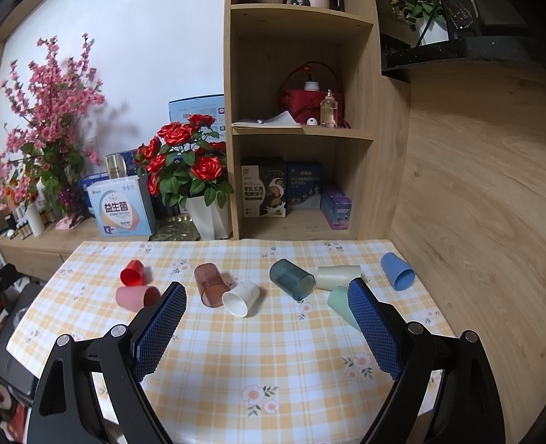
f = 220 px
- Along the viewing direction, how far away is pixel (x=225, y=376) in inches?
- 12.6 inches
- Along the viewing direction, how far away is pixel (x=237, y=105) in inches?
- 25.1 inches
- Along the viewing direction, how far away is pixel (x=84, y=278) in inches?
- 19.6 inches
